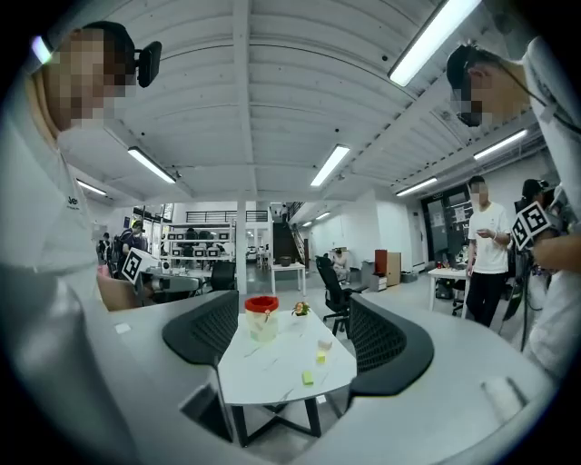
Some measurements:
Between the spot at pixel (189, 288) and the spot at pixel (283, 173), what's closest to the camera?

the spot at pixel (189, 288)

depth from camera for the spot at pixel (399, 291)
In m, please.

2.54 m

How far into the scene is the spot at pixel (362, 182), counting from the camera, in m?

3.46 m

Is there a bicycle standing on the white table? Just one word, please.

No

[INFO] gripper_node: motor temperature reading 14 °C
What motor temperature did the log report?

The log reported a motor temperature of 14 °C.

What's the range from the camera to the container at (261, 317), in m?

0.60 m

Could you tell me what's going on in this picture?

It's a wide fisheye view of a bright workshop-like office, with a small white table holding a red-rimmed container and a few small items, and several people standing around.

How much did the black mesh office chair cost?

The photo can't tell me what the chair cost.

